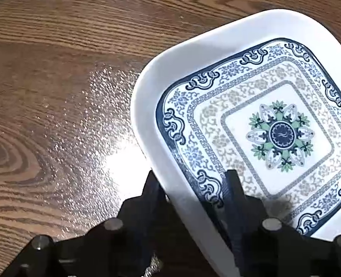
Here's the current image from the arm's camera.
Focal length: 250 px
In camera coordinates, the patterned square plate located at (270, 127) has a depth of 12.6 centimeters.
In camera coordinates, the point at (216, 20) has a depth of 16.1 centimeters.
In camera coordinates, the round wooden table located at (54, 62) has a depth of 15.3 centimeters.
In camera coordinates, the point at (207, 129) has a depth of 12.8 centimeters.
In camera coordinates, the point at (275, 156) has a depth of 12.3 centimeters.
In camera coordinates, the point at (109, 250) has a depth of 6.8 centimeters.
